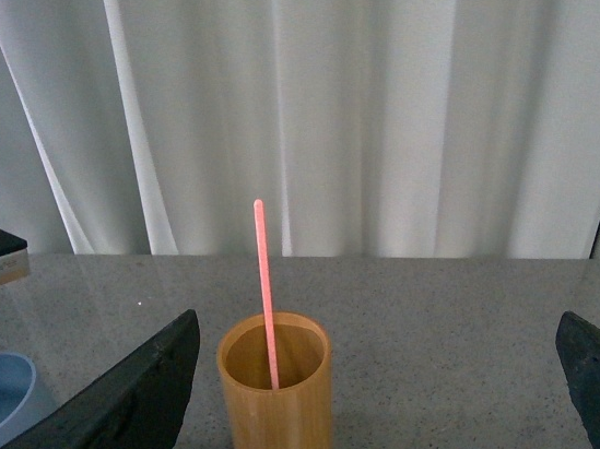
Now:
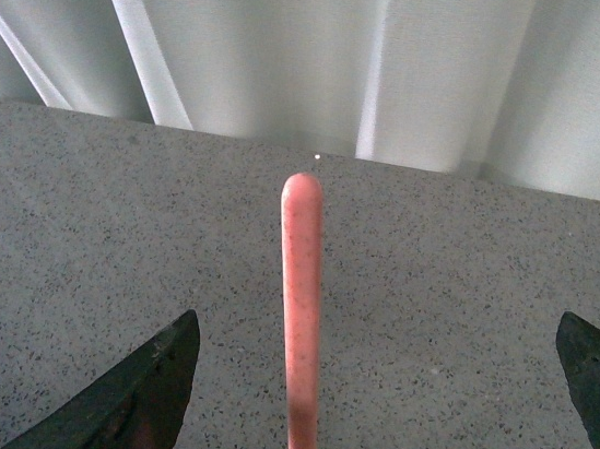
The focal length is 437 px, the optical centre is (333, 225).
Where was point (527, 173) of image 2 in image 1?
[380, 247]
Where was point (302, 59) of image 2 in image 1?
[244, 202]
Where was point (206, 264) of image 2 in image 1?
[200, 316]
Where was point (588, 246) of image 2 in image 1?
[415, 276]
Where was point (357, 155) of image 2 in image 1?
[283, 253]
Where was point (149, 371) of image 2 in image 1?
on the gripper
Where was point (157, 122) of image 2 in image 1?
[154, 253]
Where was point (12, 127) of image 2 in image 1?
[55, 266]
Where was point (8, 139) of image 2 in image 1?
[53, 273]
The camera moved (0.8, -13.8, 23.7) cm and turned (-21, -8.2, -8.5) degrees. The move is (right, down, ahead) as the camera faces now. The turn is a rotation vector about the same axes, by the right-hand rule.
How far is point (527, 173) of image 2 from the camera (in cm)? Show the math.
In image 1: (380, 247)
Lens distortion: small
Corrected for the turn = (380, 247) rotated by (21, 8.2, 8.5) degrees = (458, 93)
Disparity in y = 93 - 173 = -80 px
Pixels from centre = 93 - 225 = -132 px
Depth = (focal length * move down - pixels from centre * move ahead) / disparity = (437 * (-13.8) - (-132) * 23.7) / (-80) = (-6030.6 - (-3128.4)) / (-80) = -2902.2 / (-80) = 36.3 cm
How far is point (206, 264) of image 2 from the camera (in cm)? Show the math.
In image 1: (200, 316)
Lens distortion: small
Corrected for the turn = (200, 316) rotated by (21, 8.2, 8.5) degrees = (267, 138)
Disparity in y = 138 - 264 = -126 px
Pixels from centre = 138 - 225 = -87 px
Depth = (focal length * move down - pixels from centre * move ahead) / disparity = (437 * (-13.8) - (-87) * 23.7) / (-126) = (-6030.6 - (-2061.9)) / (-126) = -3968.7 / (-126) = 31.5 cm
